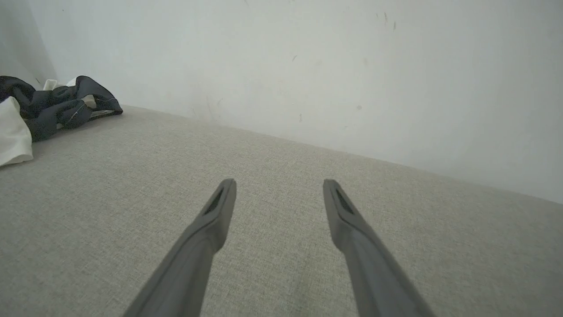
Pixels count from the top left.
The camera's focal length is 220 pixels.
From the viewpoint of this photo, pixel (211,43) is 50 centimeters away.
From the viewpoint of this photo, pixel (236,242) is 17 centimeters away.
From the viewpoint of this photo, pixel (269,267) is 16 centimeters away.
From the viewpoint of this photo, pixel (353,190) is 25 centimeters away.
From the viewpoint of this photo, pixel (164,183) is 23 centimeters away.
